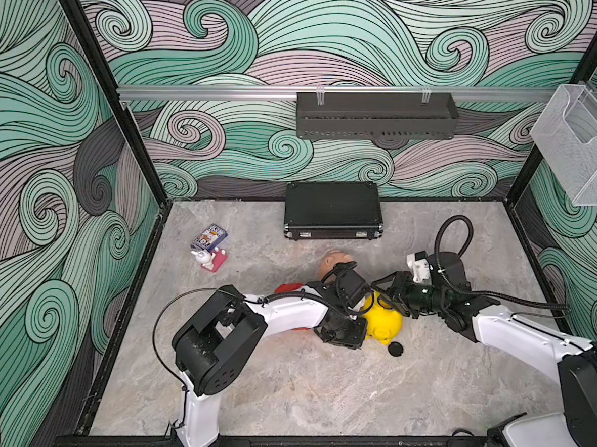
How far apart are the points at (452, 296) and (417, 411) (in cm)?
30.7
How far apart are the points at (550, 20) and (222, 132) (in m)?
0.879
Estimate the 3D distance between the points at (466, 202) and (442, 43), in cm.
54.5
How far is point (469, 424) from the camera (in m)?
0.799
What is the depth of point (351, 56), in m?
0.916
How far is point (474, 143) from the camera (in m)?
1.122
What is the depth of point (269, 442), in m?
0.782
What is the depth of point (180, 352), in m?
0.511
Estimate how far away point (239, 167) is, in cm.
123.0
